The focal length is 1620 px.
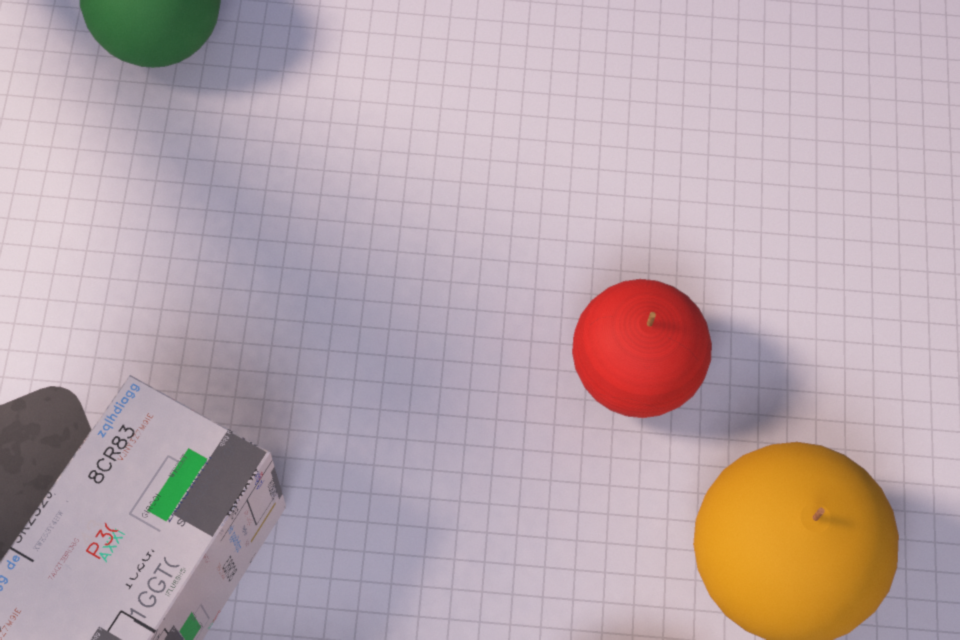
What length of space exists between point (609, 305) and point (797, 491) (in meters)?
0.117

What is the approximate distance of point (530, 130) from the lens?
0.794 metres

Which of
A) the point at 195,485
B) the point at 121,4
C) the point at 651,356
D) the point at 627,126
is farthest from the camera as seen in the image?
the point at 627,126

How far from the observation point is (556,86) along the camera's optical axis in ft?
2.637

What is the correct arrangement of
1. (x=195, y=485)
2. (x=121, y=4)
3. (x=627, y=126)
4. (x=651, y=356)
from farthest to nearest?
(x=627, y=126) > (x=121, y=4) > (x=651, y=356) > (x=195, y=485)

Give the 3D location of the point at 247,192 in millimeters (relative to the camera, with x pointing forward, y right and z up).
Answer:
(776, -112, 61)

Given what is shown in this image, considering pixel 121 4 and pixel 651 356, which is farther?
pixel 121 4

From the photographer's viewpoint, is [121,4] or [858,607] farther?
[121,4]

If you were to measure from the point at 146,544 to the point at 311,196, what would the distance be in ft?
0.703

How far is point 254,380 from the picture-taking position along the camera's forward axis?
740 millimetres

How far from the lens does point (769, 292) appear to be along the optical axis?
764mm

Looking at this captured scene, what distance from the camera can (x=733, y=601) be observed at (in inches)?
25.80

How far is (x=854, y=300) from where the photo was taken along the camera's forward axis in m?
0.763

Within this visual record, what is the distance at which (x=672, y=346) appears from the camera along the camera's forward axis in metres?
0.692

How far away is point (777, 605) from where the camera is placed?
643 mm

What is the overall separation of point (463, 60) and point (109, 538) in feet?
1.020

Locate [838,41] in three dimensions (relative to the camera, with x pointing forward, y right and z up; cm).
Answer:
(81.9, 18.1, 14.1)

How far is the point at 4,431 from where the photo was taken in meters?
0.727

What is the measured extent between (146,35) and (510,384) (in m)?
0.235

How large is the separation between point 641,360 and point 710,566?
3.63 inches

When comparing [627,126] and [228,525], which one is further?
[627,126]

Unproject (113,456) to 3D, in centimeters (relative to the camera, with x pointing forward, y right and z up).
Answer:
(64.1, -14.5, -5.4)

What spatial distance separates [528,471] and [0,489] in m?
0.234
